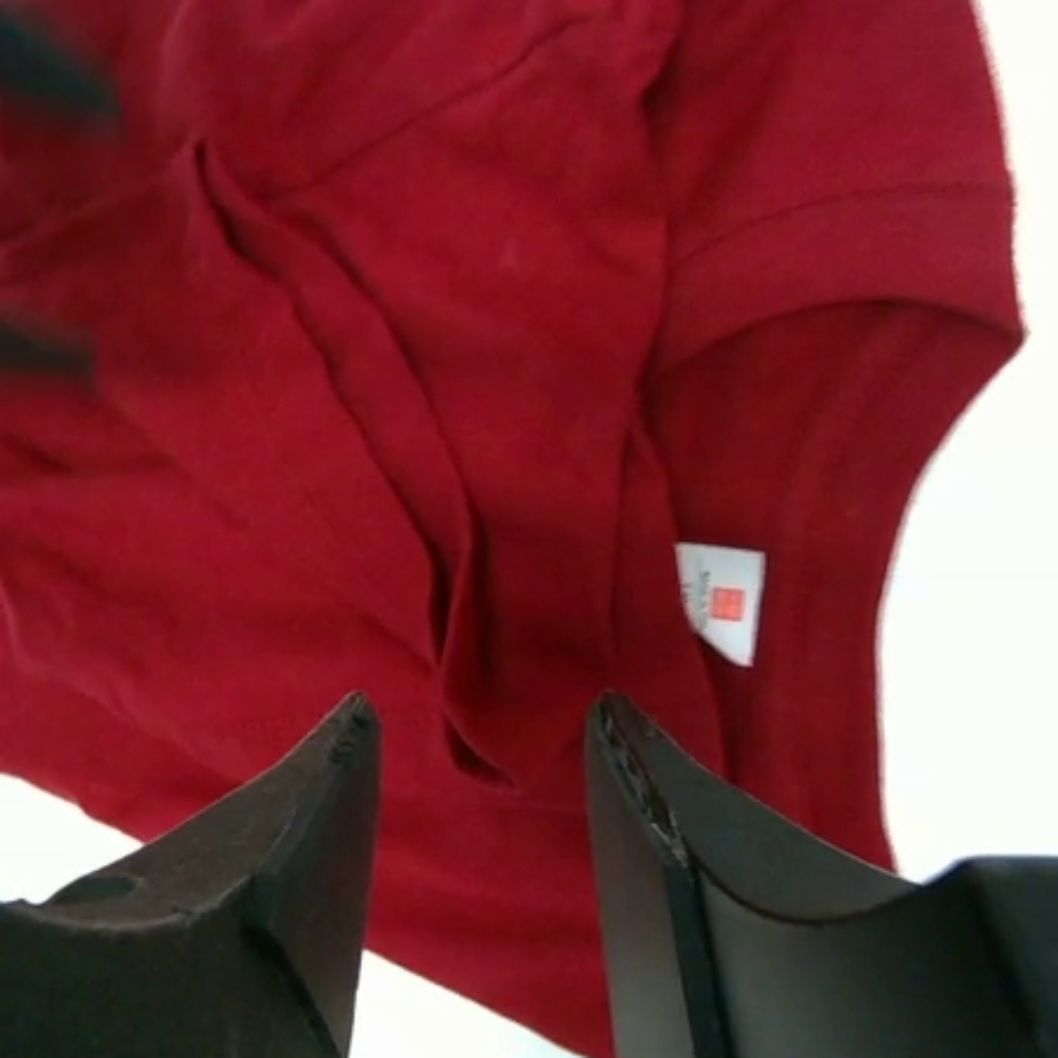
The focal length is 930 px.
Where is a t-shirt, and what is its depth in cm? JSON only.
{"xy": [475, 303], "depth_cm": 20.5}
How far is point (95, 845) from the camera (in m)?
0.315
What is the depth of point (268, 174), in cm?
21.9
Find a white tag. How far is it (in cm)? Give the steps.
Pixel: (721, 575)
Opposite edges: (710, 643), (722, 548)
Size in the image = √((722 - 710)² + (643 - 548)²) = 96 px
Physical size ≈ 2.1 cm
Distance from the camera = focal length × physical size / size in the image = 930 × 2.1 / 96 = 20.3 cm
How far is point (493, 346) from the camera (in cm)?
20.4
